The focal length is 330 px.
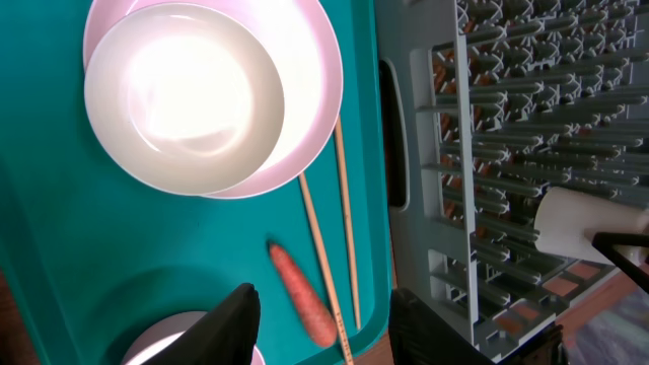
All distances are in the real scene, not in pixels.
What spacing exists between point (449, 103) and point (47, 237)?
12.35 inches

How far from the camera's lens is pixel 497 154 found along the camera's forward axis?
0.982 feet

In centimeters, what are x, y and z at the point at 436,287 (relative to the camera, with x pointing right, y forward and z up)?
(11.5, 34.1, -10.8)

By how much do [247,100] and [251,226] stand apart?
108mm

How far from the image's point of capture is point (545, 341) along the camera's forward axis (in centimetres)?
53.7

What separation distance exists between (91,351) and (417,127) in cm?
32.3

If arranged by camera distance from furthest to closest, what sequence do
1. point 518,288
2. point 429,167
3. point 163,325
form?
point 518,288 > point 429,167 > point 163,325

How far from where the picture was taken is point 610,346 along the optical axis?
34.59 inches

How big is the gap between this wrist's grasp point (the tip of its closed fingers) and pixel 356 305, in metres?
0.286

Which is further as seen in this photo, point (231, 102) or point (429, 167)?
point (429, 167)

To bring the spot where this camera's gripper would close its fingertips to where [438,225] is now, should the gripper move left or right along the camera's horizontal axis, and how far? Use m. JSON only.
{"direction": "right", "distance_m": 0.107}

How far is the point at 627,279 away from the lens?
27.28 inches

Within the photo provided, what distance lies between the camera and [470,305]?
30.2 centimetres

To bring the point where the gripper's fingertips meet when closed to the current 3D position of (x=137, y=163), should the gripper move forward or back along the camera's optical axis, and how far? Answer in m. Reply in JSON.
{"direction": "forward", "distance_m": 0.128}

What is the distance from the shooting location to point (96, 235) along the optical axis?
240 mm

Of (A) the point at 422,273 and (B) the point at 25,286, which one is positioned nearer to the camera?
(B) the point at 25,286

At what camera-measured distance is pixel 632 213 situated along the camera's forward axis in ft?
1.054

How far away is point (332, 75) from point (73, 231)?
0.760ft

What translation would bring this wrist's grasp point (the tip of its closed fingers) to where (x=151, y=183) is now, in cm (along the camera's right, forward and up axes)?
(-11.6, 12.5, 3.4)

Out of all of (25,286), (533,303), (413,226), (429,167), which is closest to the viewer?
(25,286)

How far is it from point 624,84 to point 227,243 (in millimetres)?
620

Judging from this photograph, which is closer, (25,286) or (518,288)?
(25,286)

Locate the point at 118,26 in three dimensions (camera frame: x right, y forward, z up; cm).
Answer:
(-12.8, 20.2, 9.7)

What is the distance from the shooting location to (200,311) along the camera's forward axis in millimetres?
283

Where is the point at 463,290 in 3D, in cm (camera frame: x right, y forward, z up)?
(12.8, 30.4, -9.9)

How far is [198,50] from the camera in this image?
245 mm

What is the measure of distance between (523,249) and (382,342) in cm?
23.7
